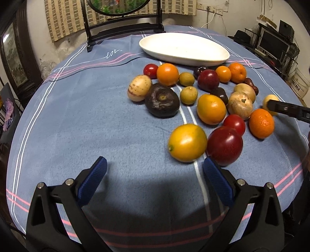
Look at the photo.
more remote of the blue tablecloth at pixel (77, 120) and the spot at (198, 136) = the blue tablecloth at pixel (77, 120)
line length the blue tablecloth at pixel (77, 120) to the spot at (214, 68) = 30.3 centimetres
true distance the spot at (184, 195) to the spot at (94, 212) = 9.4 centimetres
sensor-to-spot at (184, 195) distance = 9.6 centimetres
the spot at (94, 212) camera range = 8.4 centimetres
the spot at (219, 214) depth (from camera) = 7.5 centimetres
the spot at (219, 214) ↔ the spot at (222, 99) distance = 14.7 centimetres
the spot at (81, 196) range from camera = 5.5 centimetres
